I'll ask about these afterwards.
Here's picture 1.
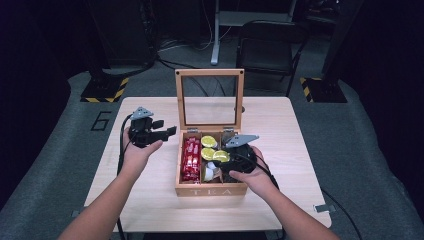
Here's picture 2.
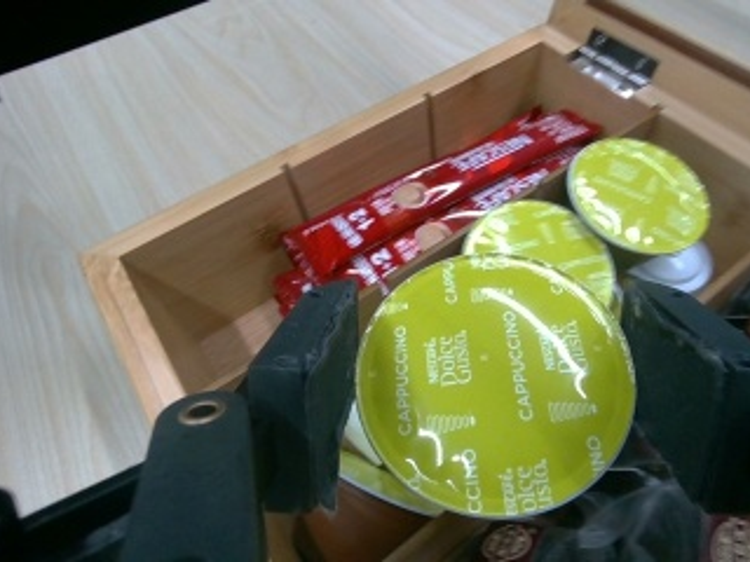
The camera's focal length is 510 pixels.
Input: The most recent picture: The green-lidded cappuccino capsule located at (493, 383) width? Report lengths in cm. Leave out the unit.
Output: 4.4
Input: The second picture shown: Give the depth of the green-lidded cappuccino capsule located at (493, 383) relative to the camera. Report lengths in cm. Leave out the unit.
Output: 8.0
